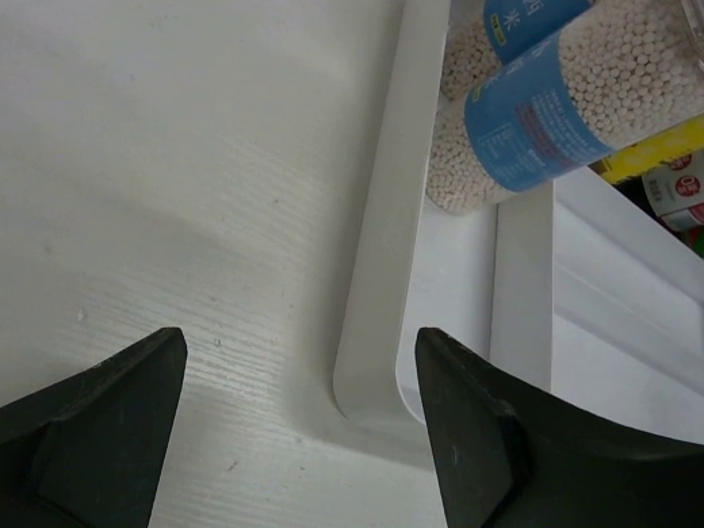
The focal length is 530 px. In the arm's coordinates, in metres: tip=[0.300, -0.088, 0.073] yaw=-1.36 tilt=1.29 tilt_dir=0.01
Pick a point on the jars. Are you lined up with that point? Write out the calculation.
Jars: pixel (542, 111)
Going straight down, the gripper lands at: (210, 372)
Error right in the picture ≈ 0.104 m
Error up in the picture ≈ 0.105 m
Picture right, in the arm's axes = (cos(yaw), sin(yaw)) = (cos(-1.36), sin(-1.36)) = (0.209, -0.978)
Picture up, in the arm's axes = (-sin(yaw), cos(yaw)) = (0.978, 0.209)
Move = error right * picture right + error up * picture up = 0.104 * (0.209, -0.978) + 0.105 * (0.978, 0.209) = (0.124, -0.080) m
Goal = tip + move = (0.300, -0.088) + (0.124, -0.080) = (0.424, -0.168) m
Distance to move = sqrt(0.124^2 + (-0.080)^2) = 0.148 m
Lined up (within 0.02 m)? 0.148 >= 0.02, so no
